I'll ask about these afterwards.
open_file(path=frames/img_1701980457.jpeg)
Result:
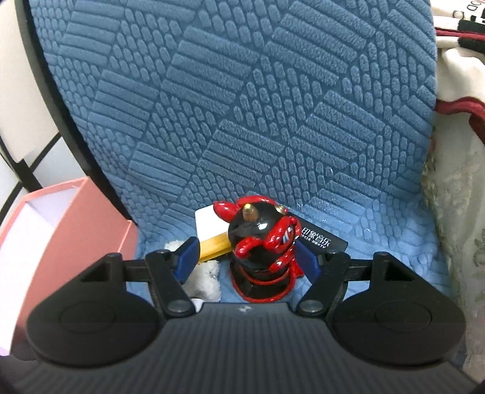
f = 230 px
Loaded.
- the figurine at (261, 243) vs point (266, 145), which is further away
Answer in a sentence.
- That's point (266, 145).
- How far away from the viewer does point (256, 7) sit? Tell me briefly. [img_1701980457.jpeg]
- About 11.9 cm from the camera.
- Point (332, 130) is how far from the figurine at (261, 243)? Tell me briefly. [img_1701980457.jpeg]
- Estimated: 10.9 cm.
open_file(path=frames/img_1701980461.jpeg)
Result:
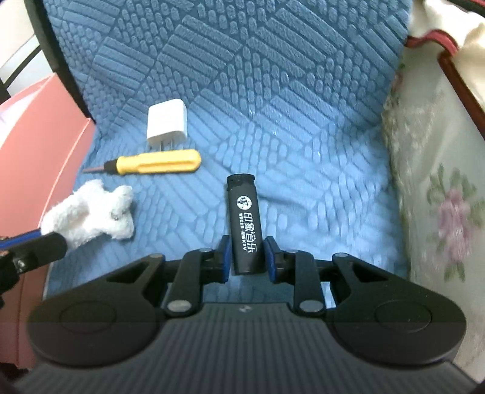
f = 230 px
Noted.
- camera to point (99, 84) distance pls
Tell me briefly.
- 19.9 cm or so.
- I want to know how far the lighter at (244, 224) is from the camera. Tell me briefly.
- Somewhere near 15.3 cm.
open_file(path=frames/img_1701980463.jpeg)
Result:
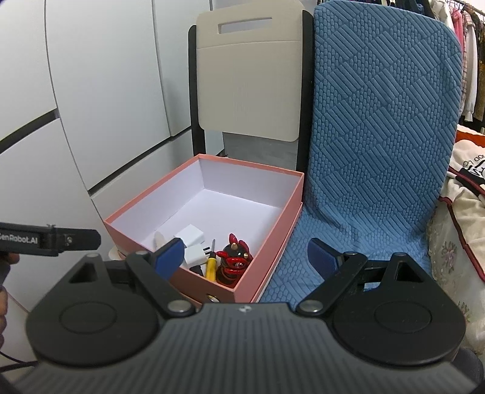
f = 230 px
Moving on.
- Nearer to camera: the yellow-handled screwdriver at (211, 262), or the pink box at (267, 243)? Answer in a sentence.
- The nearer one is the pink box.
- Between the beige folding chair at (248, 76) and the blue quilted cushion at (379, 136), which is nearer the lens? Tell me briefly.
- the blue quilted cushion
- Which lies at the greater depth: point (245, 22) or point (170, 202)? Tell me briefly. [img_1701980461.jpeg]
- Point (170, 202).
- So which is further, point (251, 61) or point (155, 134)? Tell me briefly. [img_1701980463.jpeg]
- point (155, 134)
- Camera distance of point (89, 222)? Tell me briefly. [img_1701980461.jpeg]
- Roughly 14.3 cm from the viewpoint.
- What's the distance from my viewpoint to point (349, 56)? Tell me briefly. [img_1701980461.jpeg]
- 16.0 cm, roughly.
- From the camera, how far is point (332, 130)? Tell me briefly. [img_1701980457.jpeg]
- Looks like 17.5 cm.
